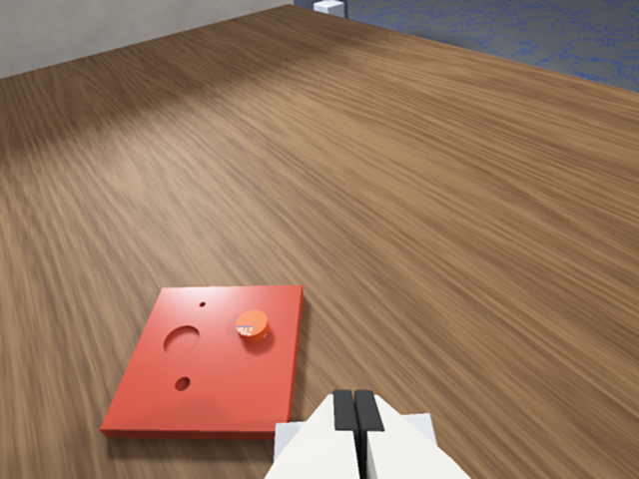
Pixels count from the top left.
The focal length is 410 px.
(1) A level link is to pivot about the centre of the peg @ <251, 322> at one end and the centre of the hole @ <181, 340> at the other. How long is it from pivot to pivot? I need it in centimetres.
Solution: 4.3 cm.
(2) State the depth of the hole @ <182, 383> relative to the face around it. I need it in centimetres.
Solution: 0.4 cm.
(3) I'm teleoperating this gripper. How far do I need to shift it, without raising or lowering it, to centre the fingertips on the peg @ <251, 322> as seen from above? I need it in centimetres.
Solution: 9.7 cm.
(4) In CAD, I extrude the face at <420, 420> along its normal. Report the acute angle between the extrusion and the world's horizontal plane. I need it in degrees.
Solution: 89°.
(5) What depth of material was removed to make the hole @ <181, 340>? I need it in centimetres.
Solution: 0.3 cm.
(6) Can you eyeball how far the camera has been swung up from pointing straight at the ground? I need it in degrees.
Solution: 48°.
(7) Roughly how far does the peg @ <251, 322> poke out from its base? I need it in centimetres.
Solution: 0.7 cm.
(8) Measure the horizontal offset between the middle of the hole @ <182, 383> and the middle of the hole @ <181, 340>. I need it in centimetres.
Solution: 2.9 cm.
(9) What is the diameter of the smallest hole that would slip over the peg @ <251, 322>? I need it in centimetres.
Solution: 1.8 cm.
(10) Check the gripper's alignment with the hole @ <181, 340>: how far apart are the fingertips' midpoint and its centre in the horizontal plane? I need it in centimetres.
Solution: 12.3 cm.
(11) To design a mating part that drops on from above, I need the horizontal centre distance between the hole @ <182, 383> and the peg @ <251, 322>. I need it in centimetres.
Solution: 4.8 cm.
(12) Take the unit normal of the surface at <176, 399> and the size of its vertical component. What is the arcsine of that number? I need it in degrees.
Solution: 90°.
